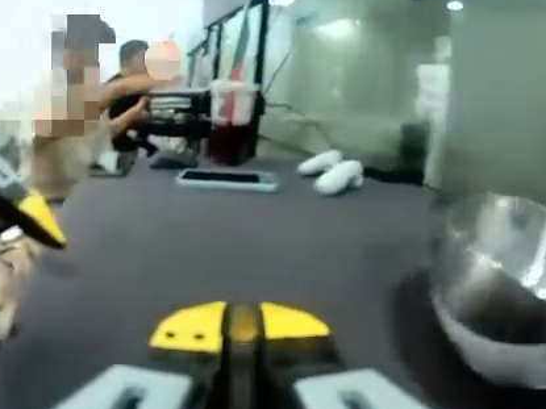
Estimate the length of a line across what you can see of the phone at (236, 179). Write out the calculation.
Real span ≈ 16.8 cm
Edge pixels: (178, 176), (278, 182)
Span in pixels = √((278 - 178)² + (182 - 176)²) = 100 px
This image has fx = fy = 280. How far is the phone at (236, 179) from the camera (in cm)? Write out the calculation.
Distance from the camera = focal length × real span / span in pixels = 280 × 16.8 / 100 = 47.0 cm
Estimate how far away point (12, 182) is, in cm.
16.3
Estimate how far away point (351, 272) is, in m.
0.226
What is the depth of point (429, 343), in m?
0.131
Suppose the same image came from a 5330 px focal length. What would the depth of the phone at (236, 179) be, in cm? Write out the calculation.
Distance from the camera = focal length × real span / span in pixels = 5330 × 16.8 / 100 = 895.4 cm
